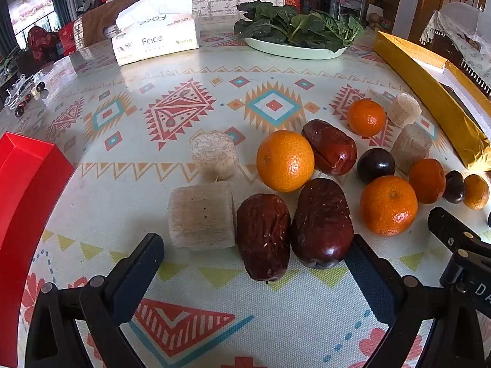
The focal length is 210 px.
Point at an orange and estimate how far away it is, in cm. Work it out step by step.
Location: (284, 155)
Endpoints: (285, 130), (285, 192)
Apparent span = 192 − 130 = 62 px
Physical span ≈ 3.4 cm
Distance from the camera = focal length × physical span ÷ apparent span = 210 × 3.4 ÷ 62 = 11.5 cm
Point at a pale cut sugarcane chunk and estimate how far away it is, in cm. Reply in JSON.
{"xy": [200, 212], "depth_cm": 9.2}
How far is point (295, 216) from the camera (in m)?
0.105
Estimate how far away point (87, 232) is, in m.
0.112
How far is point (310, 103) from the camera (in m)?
0.192
